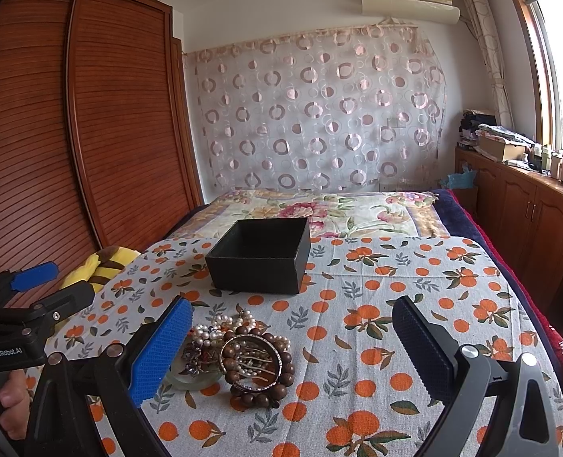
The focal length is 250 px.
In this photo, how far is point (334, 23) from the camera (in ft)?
5.074

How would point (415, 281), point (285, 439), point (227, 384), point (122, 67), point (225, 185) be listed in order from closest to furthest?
point (285, 439) → point (227, 384) → point (415, 281) → point (122, 67) → point (225, 185)

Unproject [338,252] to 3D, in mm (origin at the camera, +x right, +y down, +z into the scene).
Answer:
(92, 39, 393)

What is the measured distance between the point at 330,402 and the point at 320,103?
212.5 centimetres

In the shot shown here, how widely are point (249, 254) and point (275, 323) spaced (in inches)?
6.64

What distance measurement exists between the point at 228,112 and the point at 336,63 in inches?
42.35

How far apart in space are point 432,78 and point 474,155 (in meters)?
0.759

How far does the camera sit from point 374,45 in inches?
60.64

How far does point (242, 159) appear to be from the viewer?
2.260 metres

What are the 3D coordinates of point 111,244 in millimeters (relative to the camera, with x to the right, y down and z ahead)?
(-715, 64, 856)

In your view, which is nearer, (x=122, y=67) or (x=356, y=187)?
(x=122, y=67)

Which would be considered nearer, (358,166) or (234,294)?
(234,294)

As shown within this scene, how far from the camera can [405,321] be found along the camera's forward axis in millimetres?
88

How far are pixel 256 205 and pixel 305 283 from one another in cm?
111.9

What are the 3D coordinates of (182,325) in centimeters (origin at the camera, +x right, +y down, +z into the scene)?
(-4.5, 4.4, 9.9)

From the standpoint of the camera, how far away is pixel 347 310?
274mm

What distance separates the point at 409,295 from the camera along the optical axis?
0.275m

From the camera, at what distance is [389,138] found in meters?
1.873

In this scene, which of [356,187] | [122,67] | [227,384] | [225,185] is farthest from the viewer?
[225,185]

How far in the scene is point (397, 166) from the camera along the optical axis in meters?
1.945

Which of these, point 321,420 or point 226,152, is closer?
point 321,420

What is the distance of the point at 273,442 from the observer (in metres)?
0.143

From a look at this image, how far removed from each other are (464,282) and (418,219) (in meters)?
0.872
